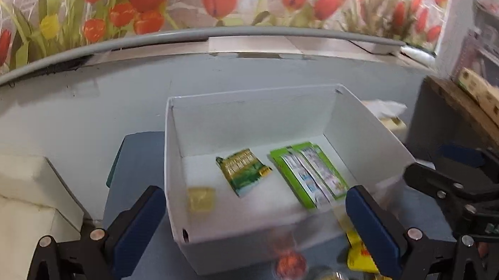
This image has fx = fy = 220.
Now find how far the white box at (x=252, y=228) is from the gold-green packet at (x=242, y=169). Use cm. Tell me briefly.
17.4 cm
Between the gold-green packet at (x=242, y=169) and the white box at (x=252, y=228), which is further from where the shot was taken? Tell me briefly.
The gold-green packet, I'd say.
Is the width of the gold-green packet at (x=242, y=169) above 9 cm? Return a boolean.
false
